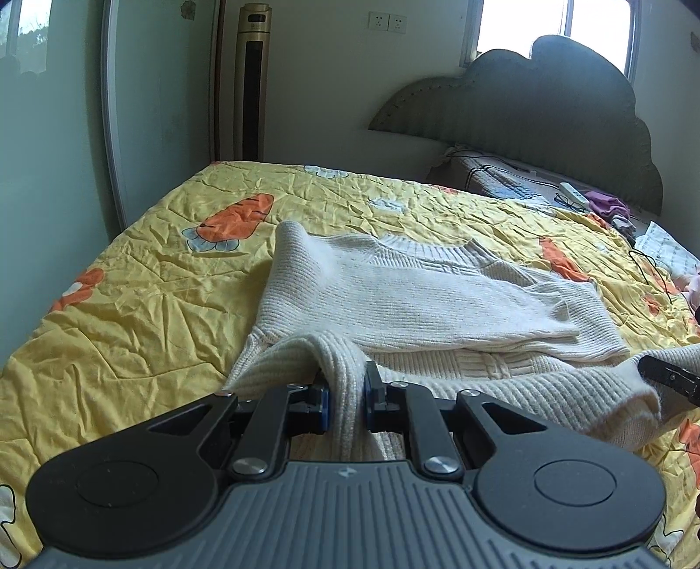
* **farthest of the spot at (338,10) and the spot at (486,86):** the spot at (486,86)
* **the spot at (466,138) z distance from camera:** 55 in
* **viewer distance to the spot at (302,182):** 26 in
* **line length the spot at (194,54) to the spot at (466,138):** 51 in
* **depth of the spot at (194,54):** 38 in
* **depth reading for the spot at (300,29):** 44 in
